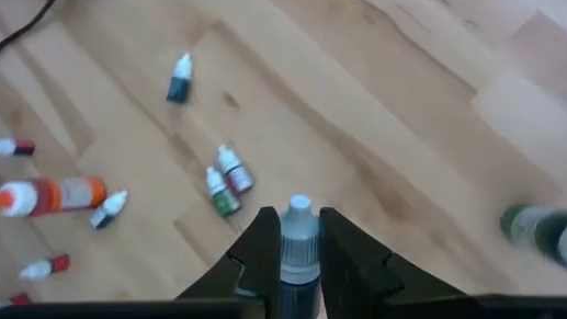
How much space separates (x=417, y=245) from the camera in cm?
29.7

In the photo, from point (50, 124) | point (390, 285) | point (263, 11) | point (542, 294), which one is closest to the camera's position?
point (390, 285)

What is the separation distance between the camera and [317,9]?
32.7 centimetres

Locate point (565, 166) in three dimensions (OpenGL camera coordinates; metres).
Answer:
(0.218, -0.005, -0.282)

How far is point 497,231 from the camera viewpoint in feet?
0.934

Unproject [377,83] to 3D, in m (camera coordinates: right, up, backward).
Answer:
(0.081, 0.065, -0.311)

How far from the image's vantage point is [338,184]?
1.034 ft

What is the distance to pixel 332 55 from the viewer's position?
0.322m

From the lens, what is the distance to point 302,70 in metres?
0.327

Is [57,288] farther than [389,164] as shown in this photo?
Yes

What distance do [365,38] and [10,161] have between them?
416 mm

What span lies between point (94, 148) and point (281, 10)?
24.2cm

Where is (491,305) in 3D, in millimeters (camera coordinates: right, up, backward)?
(22, -15, -37)

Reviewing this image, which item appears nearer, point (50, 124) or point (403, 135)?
point (403, 135)

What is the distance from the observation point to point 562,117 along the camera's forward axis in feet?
0.937

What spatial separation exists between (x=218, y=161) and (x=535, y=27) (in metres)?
0.287

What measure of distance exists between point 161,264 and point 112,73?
0.208m

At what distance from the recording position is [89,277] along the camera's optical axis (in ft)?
1.218

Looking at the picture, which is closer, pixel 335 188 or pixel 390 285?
pixel 390 285

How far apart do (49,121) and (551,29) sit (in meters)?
0.491

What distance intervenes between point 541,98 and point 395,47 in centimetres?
12.1

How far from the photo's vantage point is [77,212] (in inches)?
14.92

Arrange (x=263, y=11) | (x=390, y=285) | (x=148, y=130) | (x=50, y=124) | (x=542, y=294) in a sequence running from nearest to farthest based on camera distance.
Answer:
(x=390, y=285) < (x=542, y=294) < (x=263, y=11) < (x=148, y=130) < (x=50, y=124)
